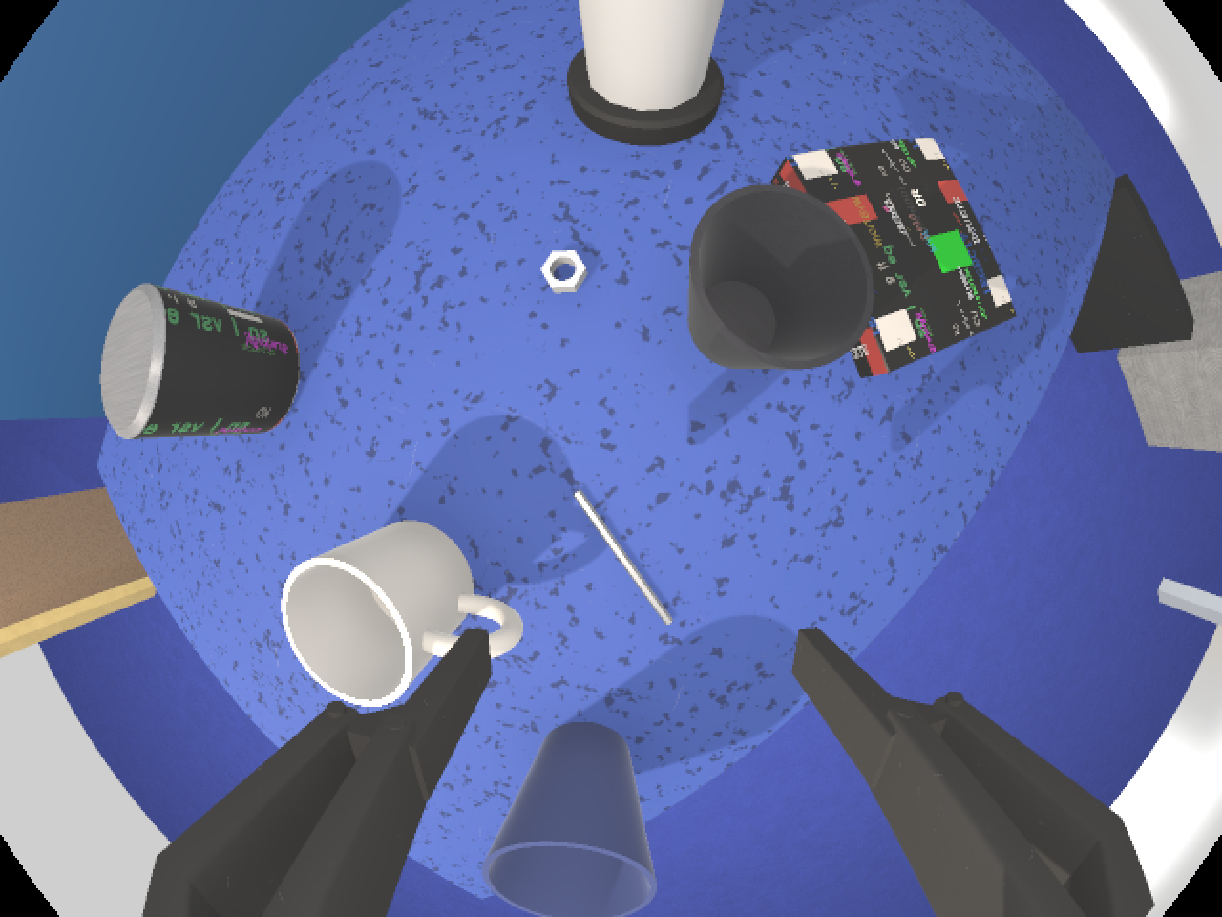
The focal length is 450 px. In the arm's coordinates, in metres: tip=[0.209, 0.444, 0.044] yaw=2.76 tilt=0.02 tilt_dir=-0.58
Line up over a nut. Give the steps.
Nut: at (560, 260)
Where the gripper would land: (637, 565)
Offset right in the picture ≈ -0.041 m
Offset up in the picture ≈ 0.153 m
Picture right, in the arm's axes = (cos(yaw), sin(yaw)) = (cos(2.76), sin(2.76)) = (-0.928, 0.372)
Picture up, in the arm's axes = (-sin(yaw), cos(yaw)) = (-0.372, -0.928)
Move = offset right × picture right + offset up × picture up = -0.041 × (-0.928, 0.372) + 0.153 × (-0.372, -0.928) = (-0.019, -0.157) m
Goal = tip + move = (0.209, 0.444) + (-0.019, -0.157) = (0.190, 0.287) m
Distance to move = √((-0.019)² + (-0.157)²) = 0.158 m
Lined up already (within 0.02 m)? 0.158 ≥ 0.02, so no
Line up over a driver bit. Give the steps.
Driver bit: at (623, 556)
Where the gripper would land: (637, 565)
Offset right in the picture ≈ -0.007 m
Offset up in the picture ≈ 0.005 m
Picture right, in the arm's axes = (cos(yaw), sin(yaw)) = (cos(2.76), sin(2.76)) = (-0.928, 0.372)
Picture up, in the arm's axes = (-sin(yaw), cos(yaw)) = (-0.372, -0.928)
Move = offset right × picture right + offset up × picture up = -0.007 × (-0.928, 0.372) + 0.005 × (-0.372, -0.928) = (0.005, -0.007) m
Goal = tip + move = (0.209, 0.444) + (0.005, -0.007) = (0.214, 0.437) m
Distance to move = √(0.005² + (-0.007)²) = 0.009 m
Lined up already (within 0.02 m)? 0.009 < 0.02, so yes
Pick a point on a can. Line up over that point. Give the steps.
Can: at (195, 367)
Where the gripper would land: (637, 565)
Offset right in the picture ≈ -0.200 m
Offset up in the picture ≈ 0.099 m
Picture right, in the arm's axes = (cos(yaw), sin(yaw)) = (cos(2.76), sin(2.76)) = (-0.928, 0.372)
Picture up, in the arm's axes = (-sin(yaw), cos(yaw)) = (-0.372, -0.928)
Move = offset right × picture right + offset up × picture up = -0.200 × (-0.928, 0.372) + 0.099 × (-0.372, -0.928) = (0.149, -0.166) m
Goal = tip + move = (0.209, 0.444) + (0.149, -0.166) = (0.358, 0.278) m
Distance to move = √(0.149² + (-0.166)²) = 0.223 m
Lined up already (within 0.02 m)? 0.223 ≥ 0.02, so no
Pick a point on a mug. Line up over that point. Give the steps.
Mug: at (363, 629)
Where the gripper would land: (637, 565)
Offset right in the picture ≈ -0.144 m
Offset up in the picture ≈ -0.037 m
Picture right, in the arm's axes = (cos(yaw), sin(yaw)) = (cos(2.76), sin(2.76)) = (-0.928, 0.372)
Picture up, in the arm's axes = (-sin(yaw), cos(yaw)) = (-0.372, -0.928)
Move = offset right × picture right + offset up × picture up = -0.144 × (-0.928, 0.372) + (-0.037) × (-0.372, -0.928) = (0.147, -0.019) m
Goal = tip + move = (0.209, 0.444) + (0.147, -0.019) = (0.356, 0.425) m
Distance to move = √(0.147² + (-0.019)²) = 0.148 m
Lined up already (within 0.02 m)? 0.148 ≥ 0.02, so no
